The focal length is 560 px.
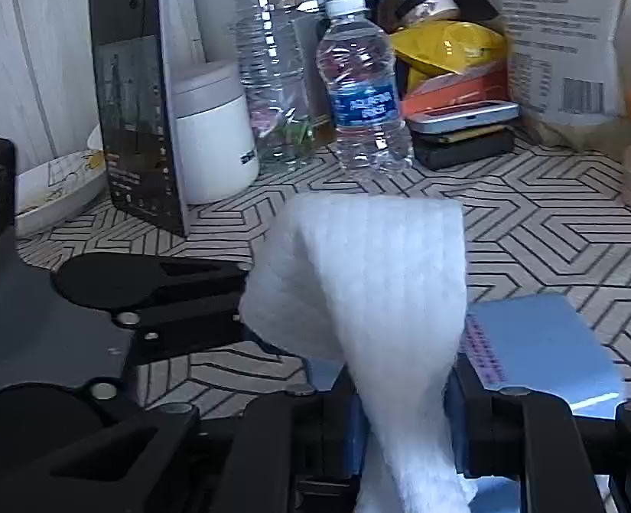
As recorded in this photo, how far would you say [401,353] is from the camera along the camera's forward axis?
0.359 feet

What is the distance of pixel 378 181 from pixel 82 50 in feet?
2.533

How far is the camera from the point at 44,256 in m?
0.510

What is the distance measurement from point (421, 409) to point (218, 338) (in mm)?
123

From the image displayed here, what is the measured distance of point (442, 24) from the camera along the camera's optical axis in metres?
0.502

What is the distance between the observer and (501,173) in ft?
1.486

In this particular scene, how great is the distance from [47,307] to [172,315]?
0.153ft

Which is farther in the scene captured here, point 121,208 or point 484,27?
point 121,208

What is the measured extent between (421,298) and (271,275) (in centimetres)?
4.2

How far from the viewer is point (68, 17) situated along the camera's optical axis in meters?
0.934

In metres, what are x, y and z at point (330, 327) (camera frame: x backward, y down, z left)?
(-0.135, 0.017, -0.003)

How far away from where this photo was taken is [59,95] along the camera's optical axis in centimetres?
96.9

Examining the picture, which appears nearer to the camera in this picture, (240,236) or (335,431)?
(335,431)

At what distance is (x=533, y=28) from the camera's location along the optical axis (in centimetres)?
44.6

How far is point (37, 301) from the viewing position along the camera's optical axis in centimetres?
18.3

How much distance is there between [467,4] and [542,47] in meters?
0.161

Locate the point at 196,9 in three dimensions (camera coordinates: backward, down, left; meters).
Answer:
(-1.092, -0.505, 0.262)

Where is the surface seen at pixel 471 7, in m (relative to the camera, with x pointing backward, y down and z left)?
(-0.565, -0.273, -0.164)

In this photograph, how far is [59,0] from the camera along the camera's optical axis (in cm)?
91.1

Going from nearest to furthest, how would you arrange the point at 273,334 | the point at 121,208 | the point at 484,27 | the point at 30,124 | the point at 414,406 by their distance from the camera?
1. the point at 414,406
2. the point at 273,334
3. the point at 484,27
4. the point at 121,208
5. the point at 30,124

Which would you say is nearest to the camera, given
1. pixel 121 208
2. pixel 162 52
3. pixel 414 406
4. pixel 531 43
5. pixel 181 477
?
pixel 181 477

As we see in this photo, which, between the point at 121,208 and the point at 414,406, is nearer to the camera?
the point at 414,406

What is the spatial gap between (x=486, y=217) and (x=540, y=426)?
328 millimetres
